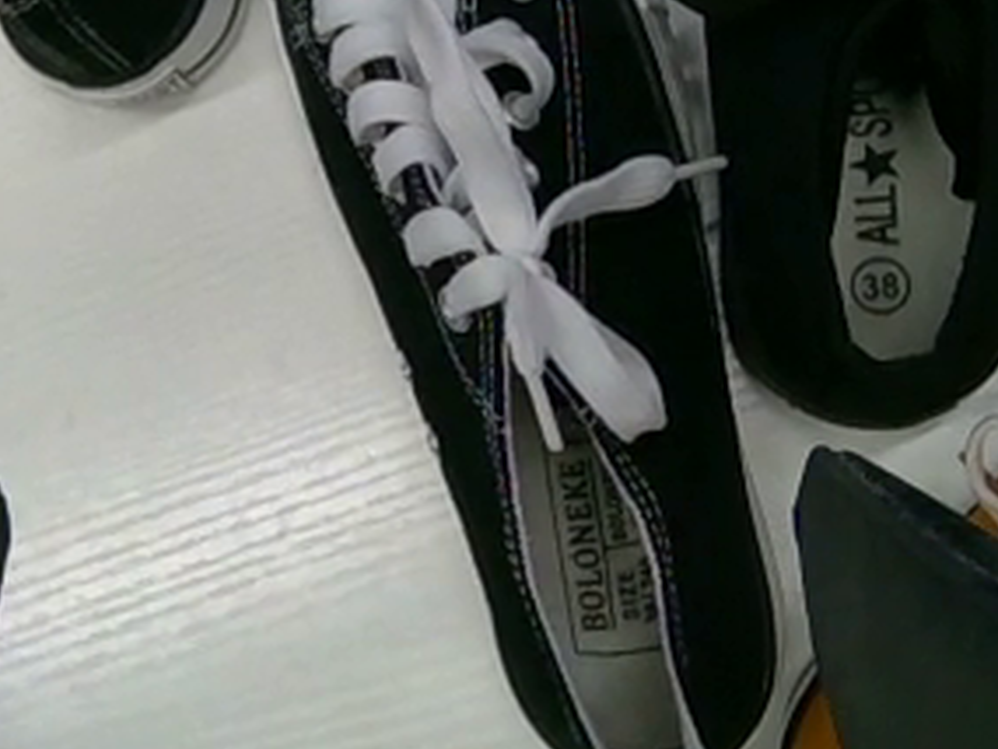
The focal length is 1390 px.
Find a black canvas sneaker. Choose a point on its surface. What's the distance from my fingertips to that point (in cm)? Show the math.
Where the fingertips would meet: pixel (396, 493), depth ≈ 14.9 cm
Black canvas sneaker: pixel (481, 68), depth ≈ 29.4 cm
Forward = object depth - fingertip depth = 29.4 - 14.9 = 14.5 cm
Right of the fingertips ≈ 1.3 cm
Down from the fingertips ≈ -7.1 cm
Distance = √(forward² + right² + down²) = √(14.5² + 1.3² + (-7.1)²) = 16.2 cm
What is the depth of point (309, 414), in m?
0.35
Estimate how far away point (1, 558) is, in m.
0.15
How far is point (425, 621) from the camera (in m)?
0.34
